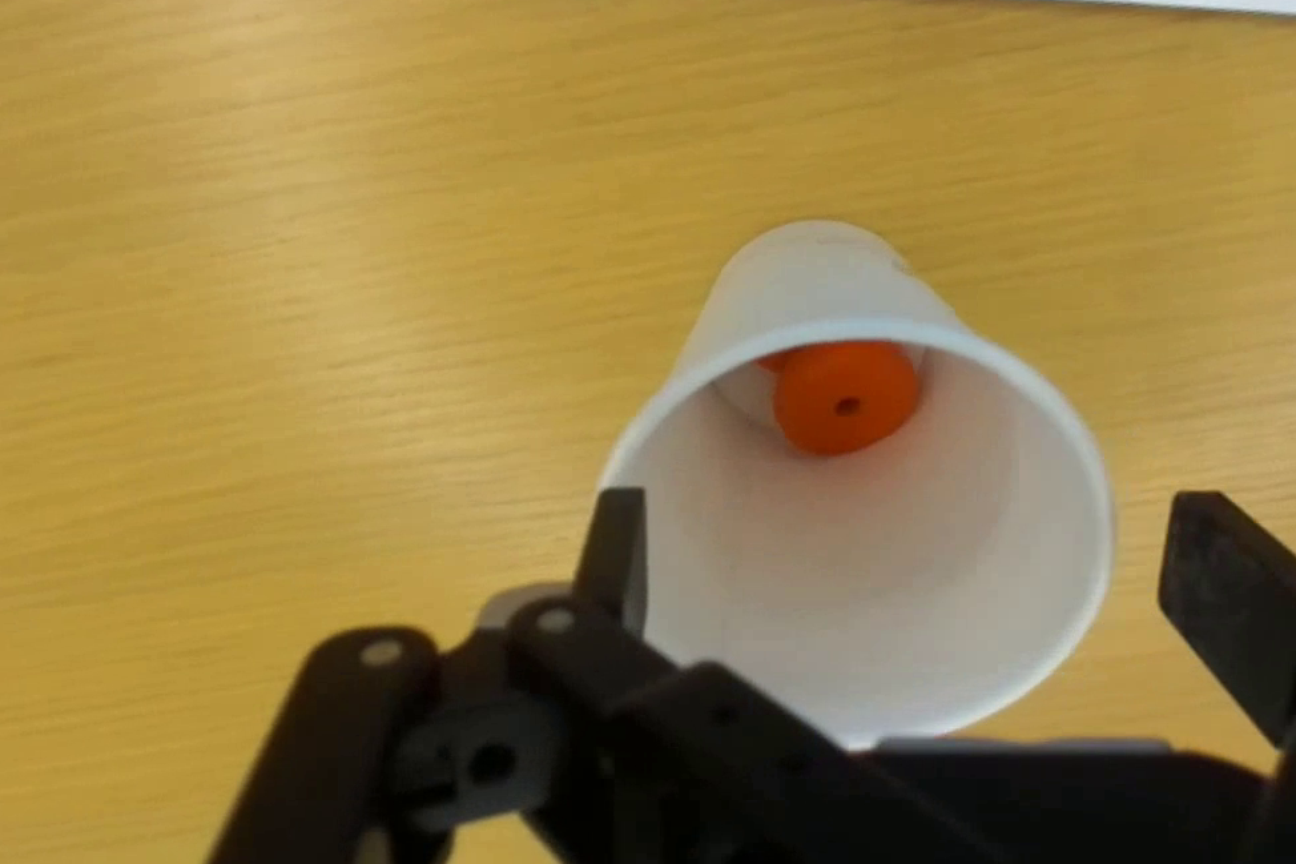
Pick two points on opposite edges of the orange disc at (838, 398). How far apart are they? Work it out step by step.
Physical span ≈ 3.8 cm
Endpoints: (771, 408), (919, 388)
Span in pixels = √((919 - 771)² + (408 - 388)²) = 149 px
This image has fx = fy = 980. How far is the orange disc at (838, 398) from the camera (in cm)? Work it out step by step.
Distance from the camera = focal length · physical span / span in pixels = 980 · 3.8 / 149 = 25.0 cm
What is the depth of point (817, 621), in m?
0.21
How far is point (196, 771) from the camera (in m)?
0.34
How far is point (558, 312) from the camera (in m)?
0.26
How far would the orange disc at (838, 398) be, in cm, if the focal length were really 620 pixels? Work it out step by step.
Distance from the camera = focal length · physical span / span in pixels = 620 · 3.8 / 149 = 15.8 cm
